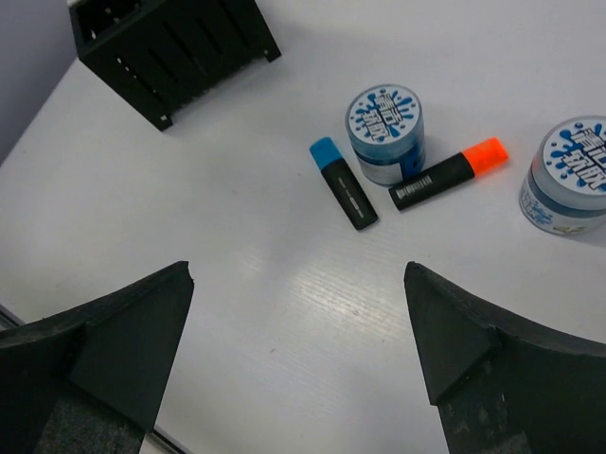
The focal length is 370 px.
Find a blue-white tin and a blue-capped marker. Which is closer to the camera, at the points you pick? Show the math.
Blue-white tin: at (385, 128), depth: about 30.1 cm
Blue-capped marker: at (343, 183), depth: about 35.7 cm
Compare the depths: 30.1 < 35.7
Answer: blue-white tin
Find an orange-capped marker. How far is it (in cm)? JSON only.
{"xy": [445, 173], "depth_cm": 32.8}
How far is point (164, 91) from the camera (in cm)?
44.3
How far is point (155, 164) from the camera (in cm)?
47.0
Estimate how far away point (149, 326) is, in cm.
11.1
